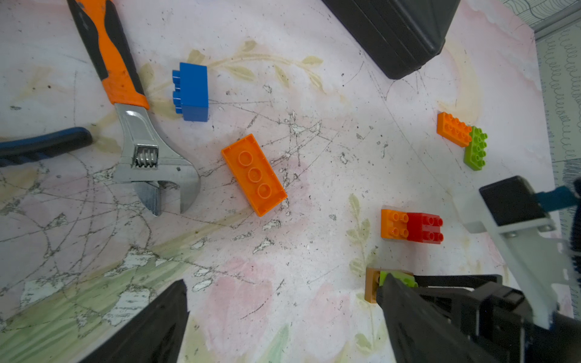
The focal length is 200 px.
How far does the orange-handled wrench @ x=151, y=157 lie from the point of view of this shot? Tell me briefly.
Answer:
Estimated at 154 millimetres.
From the camera, how far is the upturned orange brick @ x=254, y=174? Tell me briefly.
Answer:
About 182 millimetres.
As seen in the photo, which lies farther from the camera: pixel x=523, y=140 or the blue brick @ x=191, y=91? Answer in a sentence.
Answer:
The more distant is pixel x=523, y=140.
From where the camera is, is pixel x=259, y=20 the more distant one compared to pixel x=375, y=75? Return a boolean.
Answer:
False
Pixel x=205, y=79: more than 84 millimetres from the lens or not? Return a boolean.
Answer:
True
depth from camera for pixel x=303, y=332
Tell me briefly.
Answer:
Estimated at 192 millimetres.
Estimate how far from the lens pixel x=300, y=342 is. Tell me briefly.
Answer:
190 millimetres.
Tell me the distance from the viewpoint to pixel x=521, y=240. Tell me briefly.
Answer:
Somewhere near 144 millimetres.
